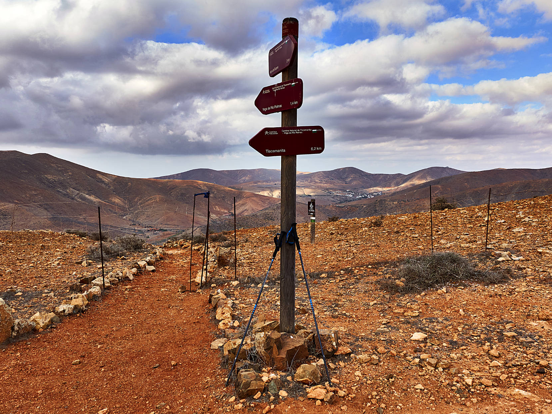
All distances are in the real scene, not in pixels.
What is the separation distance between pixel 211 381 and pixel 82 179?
3141 inches

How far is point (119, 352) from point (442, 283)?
20.2 ft

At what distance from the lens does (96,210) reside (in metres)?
48.8

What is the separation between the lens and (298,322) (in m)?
5.08

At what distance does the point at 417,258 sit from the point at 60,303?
857 centimetres

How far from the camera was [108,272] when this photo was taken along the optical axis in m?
9.19

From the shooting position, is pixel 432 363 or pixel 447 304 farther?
pixel 447 304

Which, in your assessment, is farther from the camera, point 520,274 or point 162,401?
point 520,274

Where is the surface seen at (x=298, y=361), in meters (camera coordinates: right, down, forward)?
(0.28, 1.97, 3.79)

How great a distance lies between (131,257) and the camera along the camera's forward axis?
11.9 m

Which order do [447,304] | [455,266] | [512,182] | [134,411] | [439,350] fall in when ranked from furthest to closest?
[512,182]
[455,266]
[447,304]
[439,350]
[134,411]

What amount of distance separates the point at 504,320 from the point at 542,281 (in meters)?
1.98

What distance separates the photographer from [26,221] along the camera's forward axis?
3173cm

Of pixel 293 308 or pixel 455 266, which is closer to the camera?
pixel 293 308

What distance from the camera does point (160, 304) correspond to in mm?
7034

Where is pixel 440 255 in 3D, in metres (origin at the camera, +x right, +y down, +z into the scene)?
(3.68, 1.09, 6.75)

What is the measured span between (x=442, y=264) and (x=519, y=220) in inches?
210

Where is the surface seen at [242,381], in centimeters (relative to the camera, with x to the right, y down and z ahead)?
(-39, 199, 338)

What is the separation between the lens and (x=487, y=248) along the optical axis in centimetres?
796

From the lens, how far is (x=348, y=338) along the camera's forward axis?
4.45 m

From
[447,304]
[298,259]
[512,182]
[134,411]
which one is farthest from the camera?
[512,182]

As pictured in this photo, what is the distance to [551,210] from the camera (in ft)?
33.2

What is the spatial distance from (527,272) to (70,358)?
8.44m
